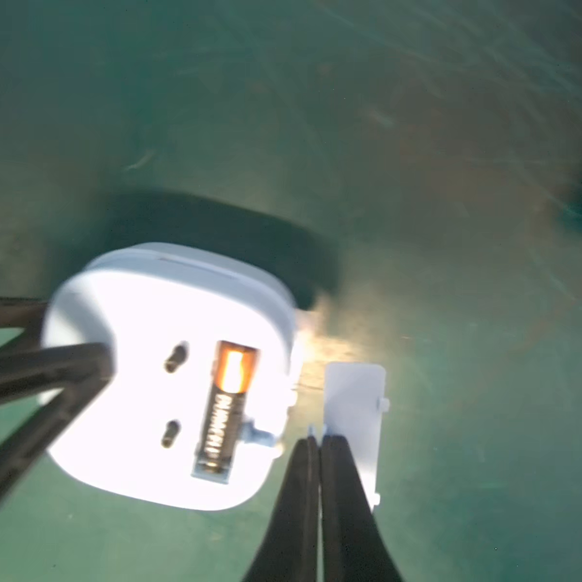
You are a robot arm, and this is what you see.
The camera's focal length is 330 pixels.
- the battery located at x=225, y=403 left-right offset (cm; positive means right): -3.5
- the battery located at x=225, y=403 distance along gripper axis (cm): 2.4
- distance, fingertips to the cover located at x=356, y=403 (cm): 1.9
